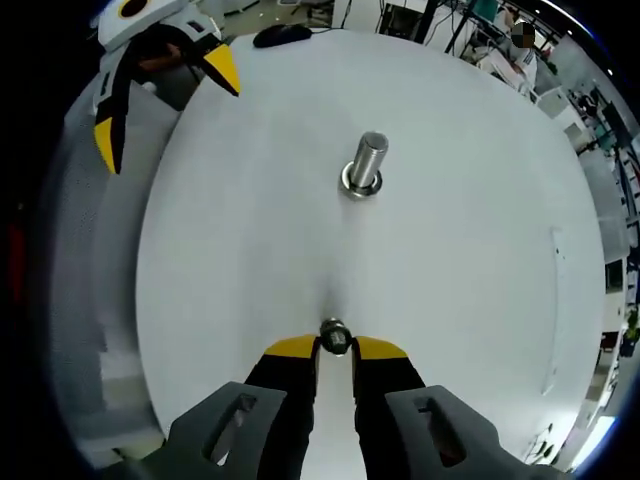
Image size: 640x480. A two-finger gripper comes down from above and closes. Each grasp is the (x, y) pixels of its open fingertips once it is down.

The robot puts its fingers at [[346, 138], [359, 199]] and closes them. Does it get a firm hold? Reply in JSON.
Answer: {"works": true}

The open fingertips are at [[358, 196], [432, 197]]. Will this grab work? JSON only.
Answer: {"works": false, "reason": "misses"}

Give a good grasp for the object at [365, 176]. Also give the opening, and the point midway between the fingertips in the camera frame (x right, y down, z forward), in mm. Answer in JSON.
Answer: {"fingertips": [[340, 157], [390, 178]], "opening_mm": 40, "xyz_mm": [28, -58, 149]}

